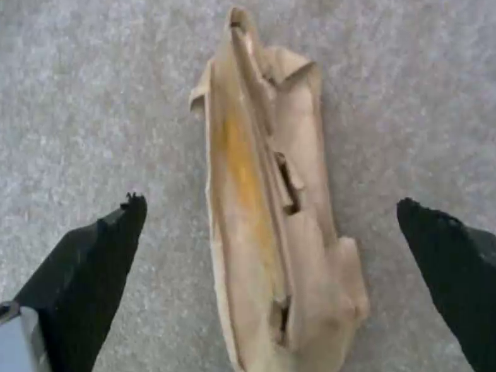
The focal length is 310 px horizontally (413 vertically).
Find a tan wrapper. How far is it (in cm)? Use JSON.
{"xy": [273, 232], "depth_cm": 17.3}
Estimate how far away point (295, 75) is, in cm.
20.2
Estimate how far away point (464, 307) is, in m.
0.092
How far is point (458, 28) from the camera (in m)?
0.214
